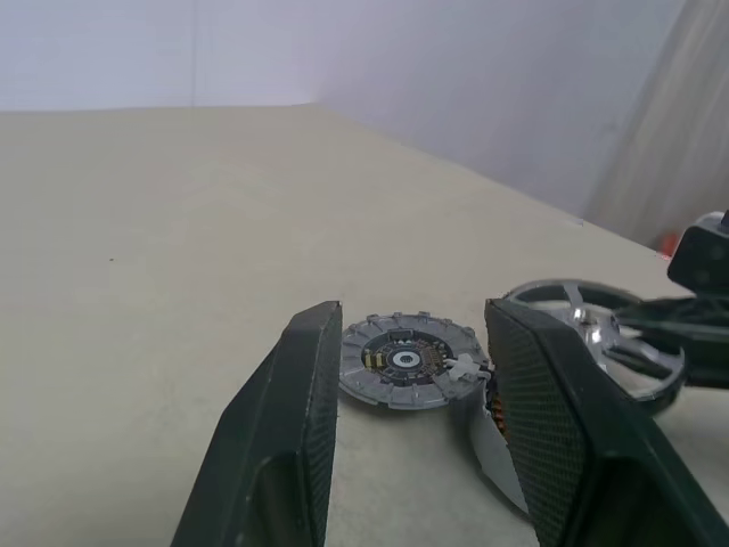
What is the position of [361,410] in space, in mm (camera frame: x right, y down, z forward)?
(-1, 65, 218)

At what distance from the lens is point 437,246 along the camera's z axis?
0.400 meters

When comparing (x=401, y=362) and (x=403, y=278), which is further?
(x=403, y=278)

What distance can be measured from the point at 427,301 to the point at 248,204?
19.3cm

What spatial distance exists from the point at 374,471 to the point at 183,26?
2.009 feet

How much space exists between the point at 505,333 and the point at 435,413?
0.142m

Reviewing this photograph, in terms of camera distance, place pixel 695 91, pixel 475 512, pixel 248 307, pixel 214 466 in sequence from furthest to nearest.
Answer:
pixel 695 91, pixel 248 307, pixel 475 512, pixel 214 466

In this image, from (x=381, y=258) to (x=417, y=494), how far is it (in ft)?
0.678

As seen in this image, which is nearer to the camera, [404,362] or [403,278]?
[404,362]

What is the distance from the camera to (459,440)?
0.208m

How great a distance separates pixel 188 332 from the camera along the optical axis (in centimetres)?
24.7

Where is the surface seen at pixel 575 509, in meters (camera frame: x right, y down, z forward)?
(0.030, 0.033, 0.063)

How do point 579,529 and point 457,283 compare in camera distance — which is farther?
point 457,283

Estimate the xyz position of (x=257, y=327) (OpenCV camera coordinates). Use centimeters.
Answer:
(-6.2, 3.0, 26.3)

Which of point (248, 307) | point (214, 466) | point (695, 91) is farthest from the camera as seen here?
point (695, 91)

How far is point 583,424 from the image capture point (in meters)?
0.061

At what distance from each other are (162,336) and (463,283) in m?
0.217

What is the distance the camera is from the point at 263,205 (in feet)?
1.347

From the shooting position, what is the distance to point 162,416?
0.648ft

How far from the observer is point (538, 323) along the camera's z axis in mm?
81

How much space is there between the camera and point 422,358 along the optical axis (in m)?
0.226

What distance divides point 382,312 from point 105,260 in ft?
0.601

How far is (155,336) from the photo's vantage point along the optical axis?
0.785 ft
